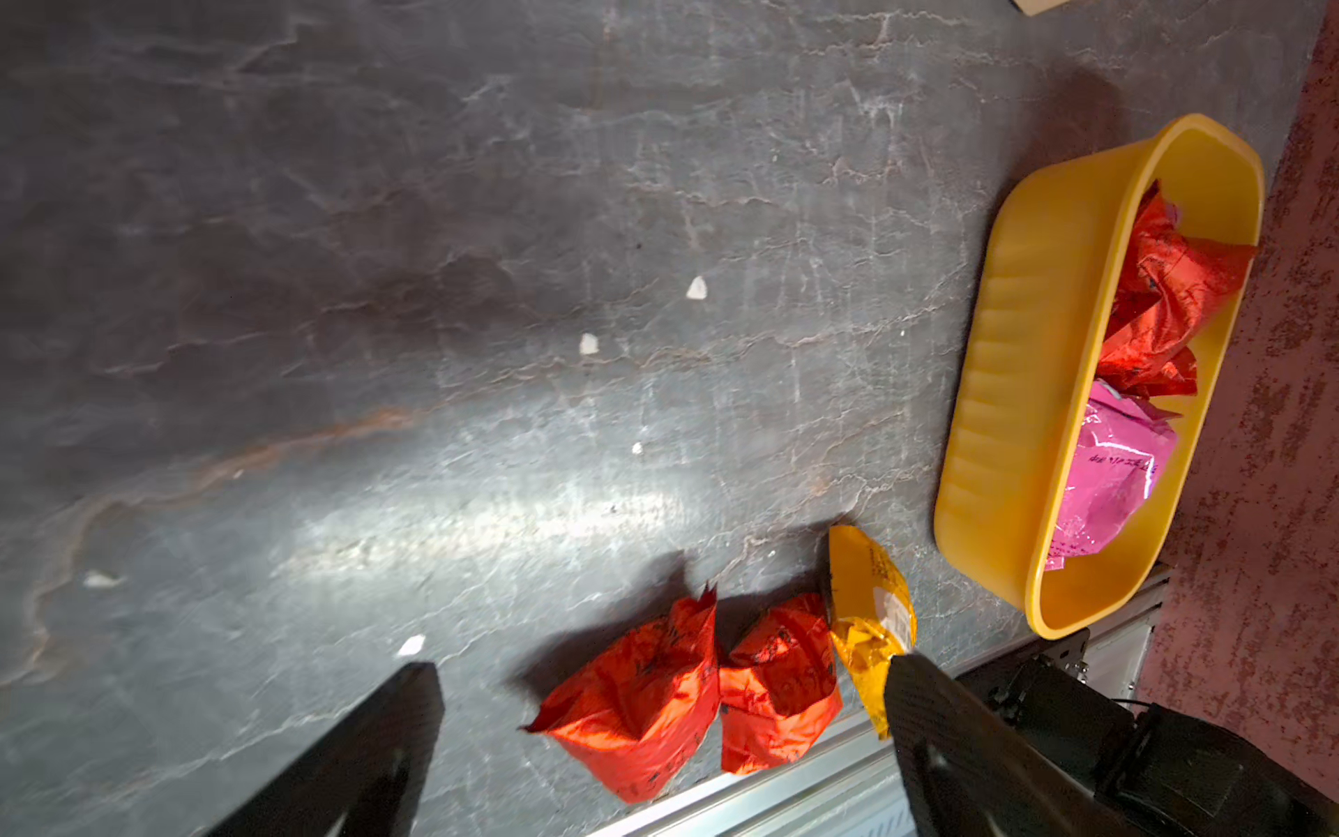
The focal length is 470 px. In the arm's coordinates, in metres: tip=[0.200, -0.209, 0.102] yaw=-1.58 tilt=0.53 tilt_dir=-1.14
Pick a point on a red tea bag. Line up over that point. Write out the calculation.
Red tea bag: at (778, 675)
Where the gripper would land: (548, 502)
Error right in the image ≈ 0.090 m
Error up in the image ≈ -0.085 m
Image right, in the arm's axes = (cos(yaw), sin(yaw)) = (cos(-1.58), sin(-1.58)) = (-0.009, -1.000)
Image up, in the arm's axes = (-sin(yaw), cos(yaw)) = (1.000, -0.009)
Move = error right · image right + error up · image up = 0.090 · (-0.009, -1.000) + (-0.085) · (1.000, -0.009) = (-0.086, -0.089) m
Target = tip + move = (0.200, -0.209) + (-0.086, -0.089) = (0.114, -0.298) m
Distance to move = √((-0.086)² + (-0.089)²) = 0.124 m
Lined up already (within 0.02 m)? 0.124 ≥ 0.02, so no
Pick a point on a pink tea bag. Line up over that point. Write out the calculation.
Pink tea bag: at (1127, 437)
Where the gripper would land: (548, 502)
Error right in the image ≈ 0.247 m
Error up in the image ≈ 0.009 m
Image right, in the arm's axes = (cos(yaw), sin(yaw)) = (cos(-1.58), sin(-1.58)) = (-0.009, -1.000)
Image up, in the arm's axes = (-sin(yaw), cos(yaw)) = (1.000, -0.009)
Move = error right · image right + error up · image up = 0.247 · (-0.009, -1.000) + 0.009 · (1.000, -0.009) = (0.007, -0.247) m
Target = tip + move = (0.200, -0.209) + (0.007, -0.247) = (0.207, -0.456) m
Distance to move = √(0.007² + (-0.247)²) = 0.247 m
Lined up already (within 0.02 m)? 0.247 ≥ 0.02, so no
